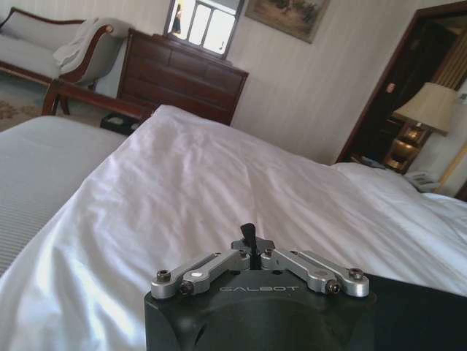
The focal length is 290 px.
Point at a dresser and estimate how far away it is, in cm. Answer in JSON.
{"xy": [164, 72], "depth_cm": 275.5}
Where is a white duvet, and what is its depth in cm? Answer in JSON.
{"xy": [171, 197], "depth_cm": 69.8}
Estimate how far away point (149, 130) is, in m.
1.095
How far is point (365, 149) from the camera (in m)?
3.639
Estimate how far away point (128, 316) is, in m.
0.380
